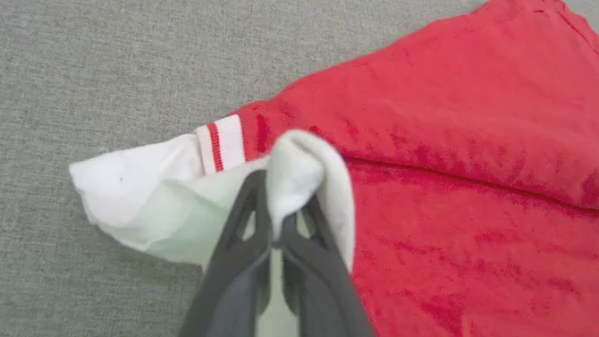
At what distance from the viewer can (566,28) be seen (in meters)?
0.33

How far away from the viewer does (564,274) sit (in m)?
0.22

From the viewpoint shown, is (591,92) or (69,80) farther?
(591,92)

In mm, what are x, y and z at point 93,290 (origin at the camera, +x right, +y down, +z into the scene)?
(-75, 45, 154)

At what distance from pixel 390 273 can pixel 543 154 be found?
0.346 ft

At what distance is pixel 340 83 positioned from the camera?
0.736 ft

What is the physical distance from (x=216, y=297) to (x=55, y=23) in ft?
0.61

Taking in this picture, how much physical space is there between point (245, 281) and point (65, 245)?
0.363 ft

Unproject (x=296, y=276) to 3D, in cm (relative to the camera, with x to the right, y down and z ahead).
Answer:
(-0.1, 2.0, 8.4)

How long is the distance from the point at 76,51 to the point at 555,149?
241 mm

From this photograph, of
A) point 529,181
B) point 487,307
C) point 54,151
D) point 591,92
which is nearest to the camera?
point 54,151

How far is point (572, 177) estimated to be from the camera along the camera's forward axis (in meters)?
0.23

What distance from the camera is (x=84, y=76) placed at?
0.19m

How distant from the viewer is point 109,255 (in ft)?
0.53

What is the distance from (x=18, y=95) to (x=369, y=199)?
161 millimetres

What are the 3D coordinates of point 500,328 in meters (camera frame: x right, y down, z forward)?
(0.084, 0.067, 0.192)

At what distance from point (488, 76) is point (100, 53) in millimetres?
220

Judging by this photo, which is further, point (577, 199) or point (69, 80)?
point (577, 199)

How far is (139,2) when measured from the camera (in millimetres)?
220

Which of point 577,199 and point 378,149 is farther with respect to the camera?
point 577,199

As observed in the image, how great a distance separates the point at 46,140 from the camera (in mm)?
170

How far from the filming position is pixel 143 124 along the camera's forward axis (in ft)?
0.61

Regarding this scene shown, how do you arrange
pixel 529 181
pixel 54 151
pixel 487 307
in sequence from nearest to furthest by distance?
pixel 54 151 < pixel 487 307 < pixel 529 181
